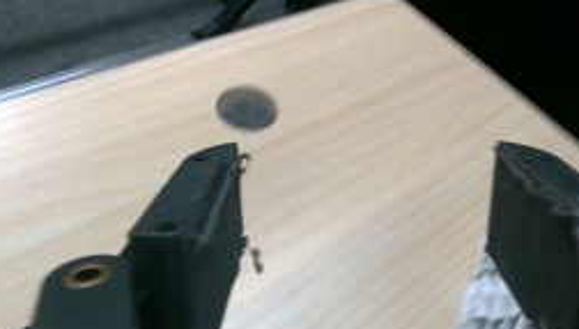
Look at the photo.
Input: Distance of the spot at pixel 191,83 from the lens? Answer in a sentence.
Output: By my estimate, the spot at pixel 191,83 is 405 millimetres from the camera.
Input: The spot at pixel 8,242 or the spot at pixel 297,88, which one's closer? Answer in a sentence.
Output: Comparing how far the spot at pixel 297,88 and the spot at pixel 8,242 are from the camera, the nearer is the spot at pixel 8,242.
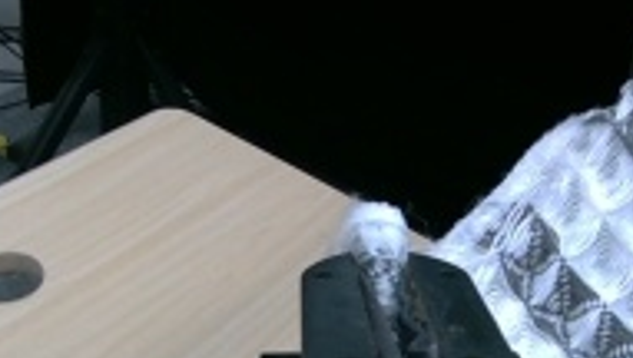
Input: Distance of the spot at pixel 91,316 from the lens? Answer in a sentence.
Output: By my estimate, the spot at pixel 91,316 is 460 millimetres from the camera.
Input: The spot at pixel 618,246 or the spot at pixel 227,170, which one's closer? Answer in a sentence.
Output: Comparing how far the spot at pixel 227,170 and the spot at pixel 618,246 are from the camera, the nearer is the spot at pixel 618,246.
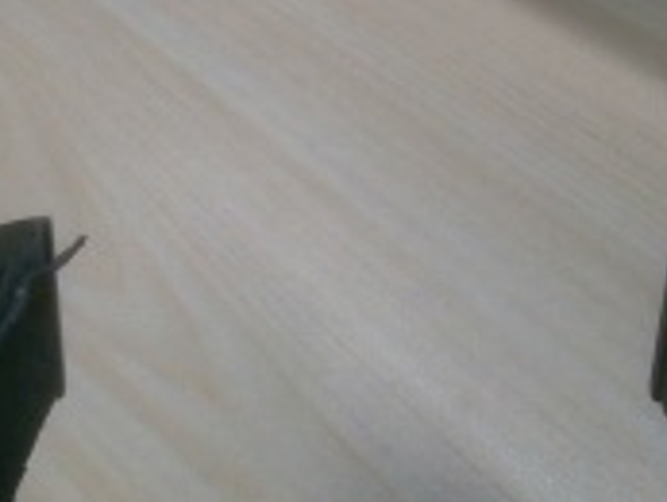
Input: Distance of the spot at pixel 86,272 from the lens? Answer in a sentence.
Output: By my estimate, the spot at pixel 86,272 is 168 millimetres from the camera.
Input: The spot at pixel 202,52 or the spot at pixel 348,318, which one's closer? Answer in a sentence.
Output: Comparing how far the spot at pixel 348,318 and the spot at pixel 202,52 are from the camera, the nearer is the spot at pixel 348,318.
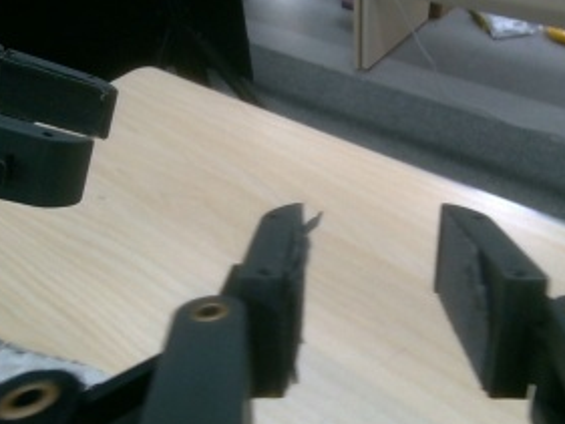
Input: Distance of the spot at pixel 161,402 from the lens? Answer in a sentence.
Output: By my estimate, the spot at pixel 161,402 is 51 millimetres from the camera.
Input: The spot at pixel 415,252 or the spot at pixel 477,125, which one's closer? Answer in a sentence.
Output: Comparing how far the spot at pixel 477,125 and the spot at pixel 415,252 are from the camera, the nearer is the spot at pixel 415,252.
